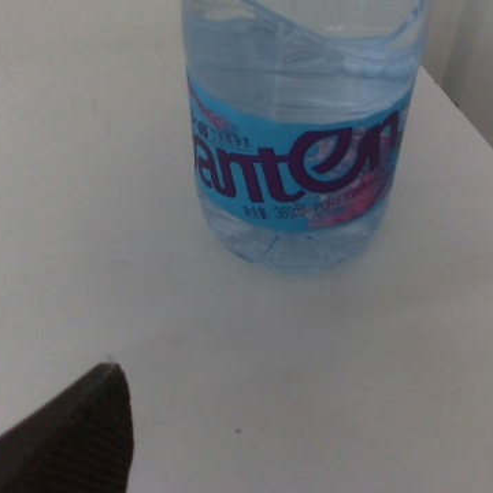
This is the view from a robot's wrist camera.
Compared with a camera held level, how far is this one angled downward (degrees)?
~46 deg.
